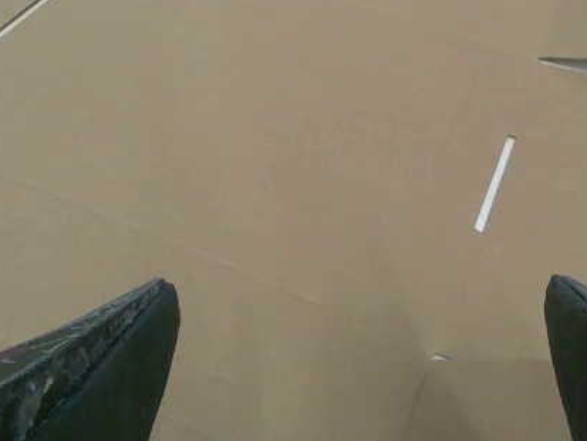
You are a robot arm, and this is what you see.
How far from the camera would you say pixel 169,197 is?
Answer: 26.7 cm.
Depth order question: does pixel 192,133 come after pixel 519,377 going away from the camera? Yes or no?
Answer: Yes.
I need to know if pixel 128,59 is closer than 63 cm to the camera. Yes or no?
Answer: Yes.
